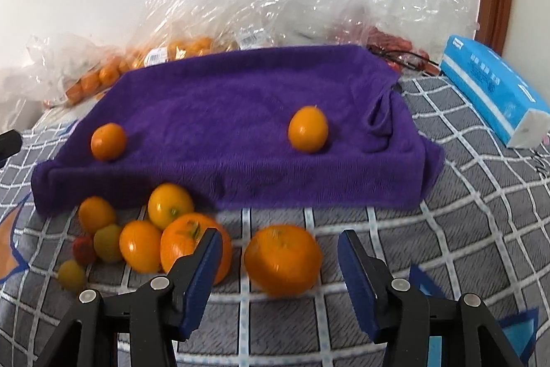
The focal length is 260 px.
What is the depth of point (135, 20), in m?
0.388
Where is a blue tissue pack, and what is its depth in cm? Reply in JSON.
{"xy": [461, 63], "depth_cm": 23.7}
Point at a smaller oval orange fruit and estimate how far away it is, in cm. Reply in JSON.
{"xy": [108, 140], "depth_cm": 20.4}
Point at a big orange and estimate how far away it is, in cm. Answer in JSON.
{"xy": [283, 256], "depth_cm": 12.1}
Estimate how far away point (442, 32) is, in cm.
32.9
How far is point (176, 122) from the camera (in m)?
0.253
